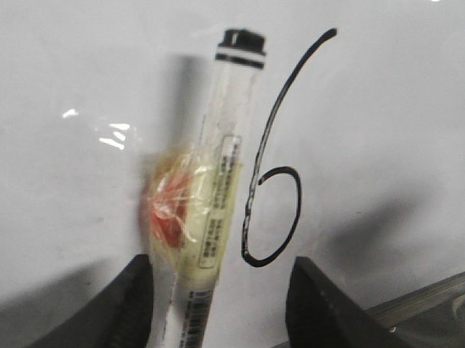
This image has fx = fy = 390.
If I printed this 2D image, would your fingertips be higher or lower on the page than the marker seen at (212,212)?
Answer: lower
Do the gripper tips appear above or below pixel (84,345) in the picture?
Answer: above
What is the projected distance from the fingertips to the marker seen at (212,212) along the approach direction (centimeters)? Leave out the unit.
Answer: 1.0
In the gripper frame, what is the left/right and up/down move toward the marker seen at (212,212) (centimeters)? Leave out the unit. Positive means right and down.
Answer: -0.3, -1.8
